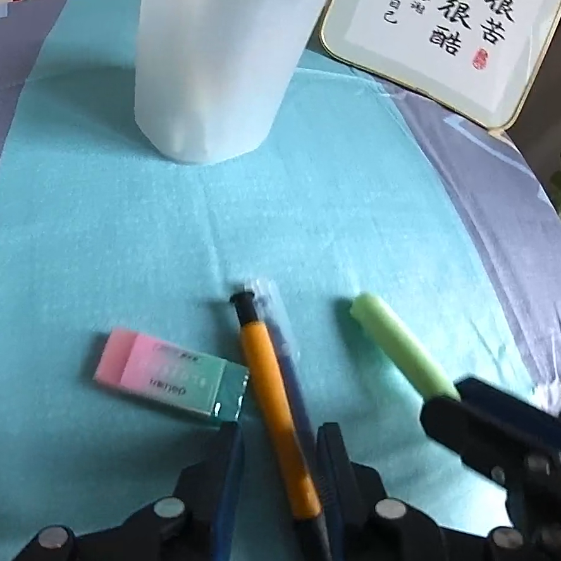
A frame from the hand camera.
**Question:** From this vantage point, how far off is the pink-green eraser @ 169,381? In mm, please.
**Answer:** Estimated at 118 millimetres.

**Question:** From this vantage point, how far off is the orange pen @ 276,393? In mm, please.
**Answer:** Estimated at 128 millimetres.

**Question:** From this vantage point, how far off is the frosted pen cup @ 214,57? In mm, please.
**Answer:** Estimated at 118 millimetres.

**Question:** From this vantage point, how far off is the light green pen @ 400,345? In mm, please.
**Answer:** Estimated at 142 millimetres.

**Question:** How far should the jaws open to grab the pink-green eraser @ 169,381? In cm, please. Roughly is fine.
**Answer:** Roughly 2 centimetres.

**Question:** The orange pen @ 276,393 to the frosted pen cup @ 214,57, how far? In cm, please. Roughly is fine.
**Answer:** About 13 centimetres, straight-line.

